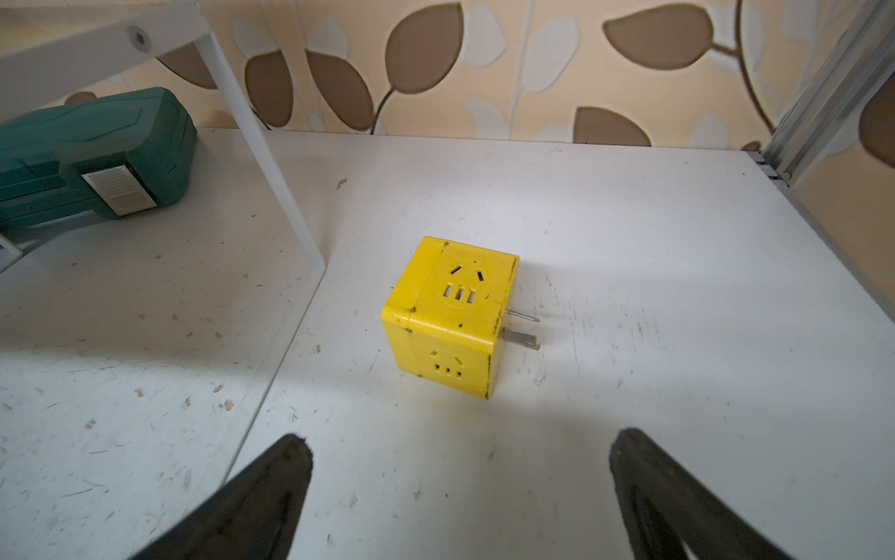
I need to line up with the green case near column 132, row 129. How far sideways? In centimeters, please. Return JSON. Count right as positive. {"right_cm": -32}
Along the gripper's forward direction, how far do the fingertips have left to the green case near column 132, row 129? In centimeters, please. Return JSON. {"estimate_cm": 27}
